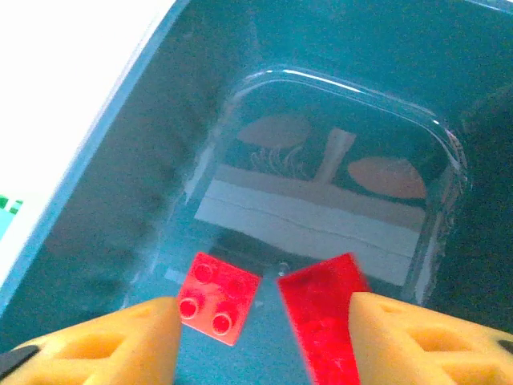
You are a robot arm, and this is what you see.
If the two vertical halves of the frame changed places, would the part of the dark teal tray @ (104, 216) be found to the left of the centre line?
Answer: No
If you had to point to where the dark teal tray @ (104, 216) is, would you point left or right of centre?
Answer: Left
